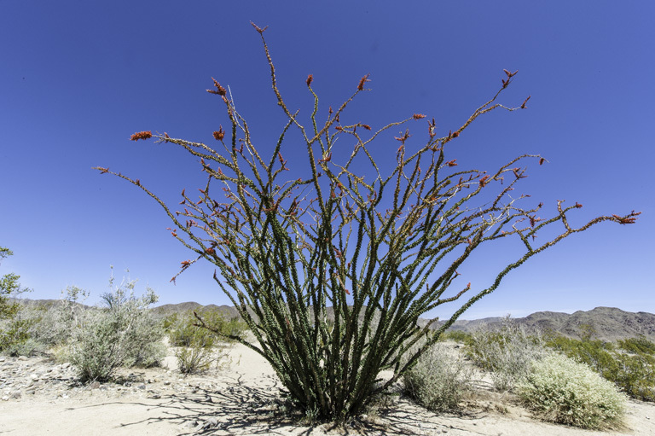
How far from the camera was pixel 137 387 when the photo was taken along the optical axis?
212 inches

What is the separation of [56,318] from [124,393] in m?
8.65

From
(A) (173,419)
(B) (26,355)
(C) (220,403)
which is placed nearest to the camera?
(A) (173,419)

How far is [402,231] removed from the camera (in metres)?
3.35

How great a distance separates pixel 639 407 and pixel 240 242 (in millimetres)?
9453

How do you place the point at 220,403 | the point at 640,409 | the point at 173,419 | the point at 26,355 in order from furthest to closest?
the point at 26,355
the point at 640,409
the point at 220,403
the point at 173,419

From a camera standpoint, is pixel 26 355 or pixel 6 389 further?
pixel 26 355

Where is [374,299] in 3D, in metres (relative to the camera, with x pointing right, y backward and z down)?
(0.58, -3.47, 0.99)

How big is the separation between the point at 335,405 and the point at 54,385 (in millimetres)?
5417

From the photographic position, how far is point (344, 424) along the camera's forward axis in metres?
3.62

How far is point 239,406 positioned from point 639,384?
397 inches

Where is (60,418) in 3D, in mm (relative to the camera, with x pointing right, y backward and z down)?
(-3354, -3576, 2514)

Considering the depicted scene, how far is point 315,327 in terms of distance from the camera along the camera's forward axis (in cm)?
377

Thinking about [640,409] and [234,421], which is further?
[640,409]

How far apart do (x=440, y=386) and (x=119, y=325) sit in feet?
22.2

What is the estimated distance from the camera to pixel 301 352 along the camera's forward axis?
12.1ft

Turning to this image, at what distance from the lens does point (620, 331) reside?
124ft

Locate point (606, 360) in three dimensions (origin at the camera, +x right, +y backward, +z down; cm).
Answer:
(826, -843, 421)

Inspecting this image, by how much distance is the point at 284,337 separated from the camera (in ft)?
12.0

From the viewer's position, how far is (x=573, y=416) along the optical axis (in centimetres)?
481

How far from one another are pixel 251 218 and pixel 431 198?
6.90 ft

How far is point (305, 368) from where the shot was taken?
12.3 ft

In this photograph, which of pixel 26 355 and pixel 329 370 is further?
pixel 26 355
